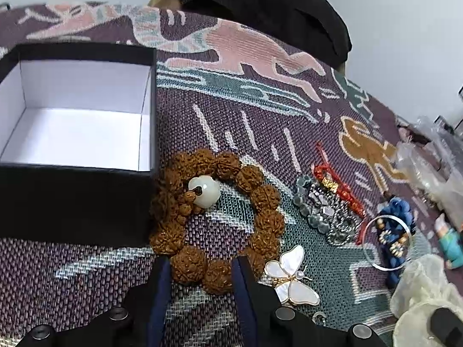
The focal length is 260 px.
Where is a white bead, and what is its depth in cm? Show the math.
Position in the image: (209, 195)
Opposite edges: (199, 176), (211, 205)
Span in the image = √((211 - 199)² + (205 - 176)²) = 31 px
Physical span ≈ 1.9 cm
Distance = focal length · physical span / span in the image = 260 · 1.9 / 31 = 15.9 cm
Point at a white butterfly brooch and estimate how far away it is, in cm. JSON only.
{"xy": [285, 272], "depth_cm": 14.7}
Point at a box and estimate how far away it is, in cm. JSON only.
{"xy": [47, 152], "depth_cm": 15.1}
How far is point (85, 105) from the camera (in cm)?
18.0
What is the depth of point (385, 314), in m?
0.153
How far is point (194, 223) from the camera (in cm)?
15.6
